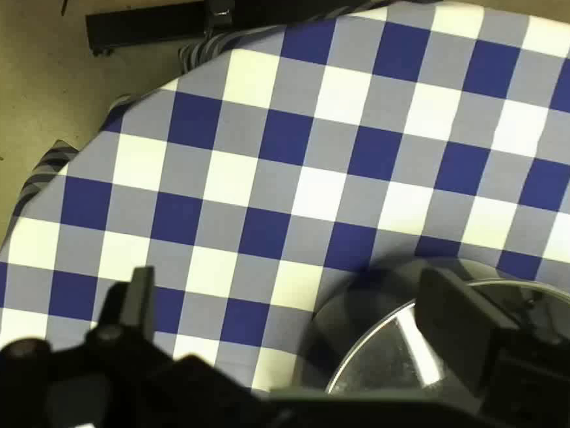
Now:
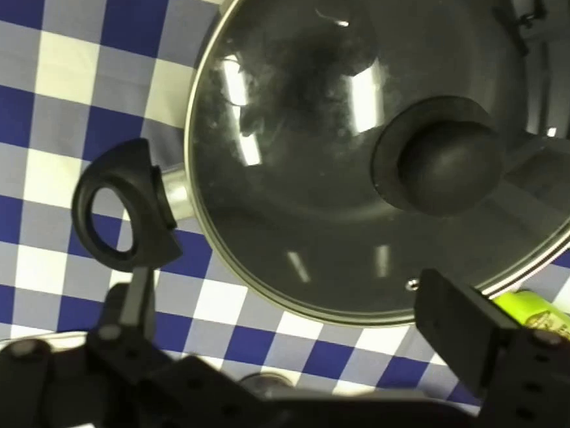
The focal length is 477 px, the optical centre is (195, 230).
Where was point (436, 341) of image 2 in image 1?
on the gripper
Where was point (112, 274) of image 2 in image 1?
out of view
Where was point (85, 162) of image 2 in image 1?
hidden
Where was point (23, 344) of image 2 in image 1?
on the gripper
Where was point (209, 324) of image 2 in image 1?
out of view
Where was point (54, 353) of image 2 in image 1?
on the gripper
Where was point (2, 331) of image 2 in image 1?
out of view
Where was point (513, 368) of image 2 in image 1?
on the gripper
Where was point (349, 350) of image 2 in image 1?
out of view
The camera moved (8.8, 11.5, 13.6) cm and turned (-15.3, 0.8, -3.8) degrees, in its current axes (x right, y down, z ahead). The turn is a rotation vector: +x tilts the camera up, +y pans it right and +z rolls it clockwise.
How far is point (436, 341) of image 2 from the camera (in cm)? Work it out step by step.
Same point in image 1: it moves with the camera, so can't triangulate
Estimated depth ≈ 14.8 cm
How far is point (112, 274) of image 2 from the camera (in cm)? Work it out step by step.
Same point in image 1: out of view, so can't triangulate
Estimated depth ≈ 42.1 cm
